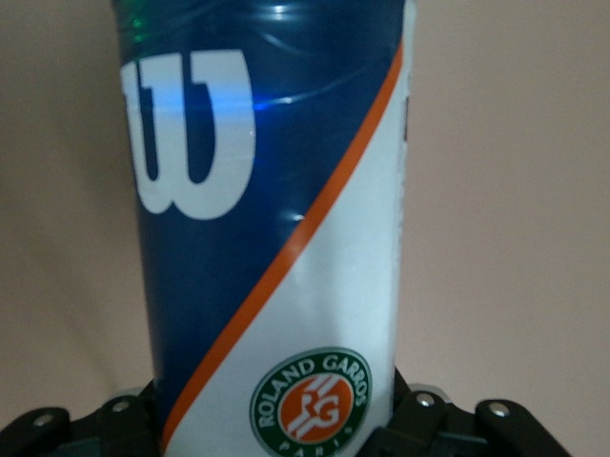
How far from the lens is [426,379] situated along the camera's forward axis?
9.87 inches

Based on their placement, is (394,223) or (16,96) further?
(16,96)

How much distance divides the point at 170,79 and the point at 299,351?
0.068 m

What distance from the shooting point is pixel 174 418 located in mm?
97

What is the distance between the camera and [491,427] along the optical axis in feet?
0.312

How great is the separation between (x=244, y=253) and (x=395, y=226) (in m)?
0.040

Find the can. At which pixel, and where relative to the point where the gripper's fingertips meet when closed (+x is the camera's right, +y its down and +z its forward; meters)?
(275, 237), offset (0.004, -0.058, -0.081)

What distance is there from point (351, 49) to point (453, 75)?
0.187 m

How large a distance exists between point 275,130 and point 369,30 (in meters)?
0.030

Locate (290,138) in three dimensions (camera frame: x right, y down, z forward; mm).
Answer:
(-4, -20, 79)

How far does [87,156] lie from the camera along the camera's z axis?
0.707 ft

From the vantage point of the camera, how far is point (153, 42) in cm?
7.9

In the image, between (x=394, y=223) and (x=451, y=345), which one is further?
(x=451, y=345)

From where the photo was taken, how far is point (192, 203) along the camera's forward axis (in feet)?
0.272

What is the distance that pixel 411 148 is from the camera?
0.241m

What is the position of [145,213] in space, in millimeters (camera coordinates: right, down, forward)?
(-40, -4, 91)

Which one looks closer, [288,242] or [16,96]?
[288,242]

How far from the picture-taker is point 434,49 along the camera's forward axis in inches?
9.13
